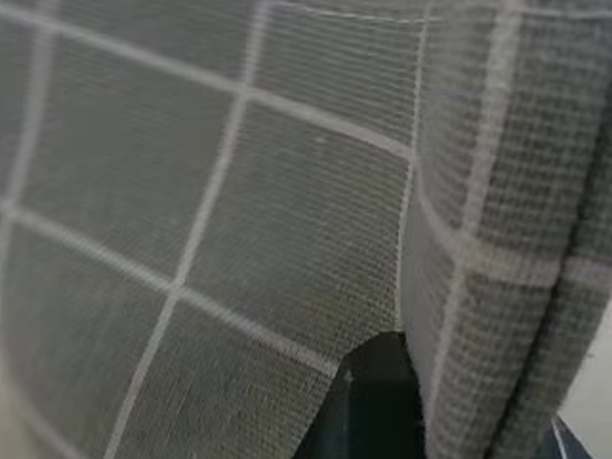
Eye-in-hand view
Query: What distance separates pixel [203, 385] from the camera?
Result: 11.4 centimetres
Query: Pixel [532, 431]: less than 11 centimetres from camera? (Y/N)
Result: Y
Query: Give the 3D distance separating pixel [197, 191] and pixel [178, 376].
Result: 2.9 centimetres
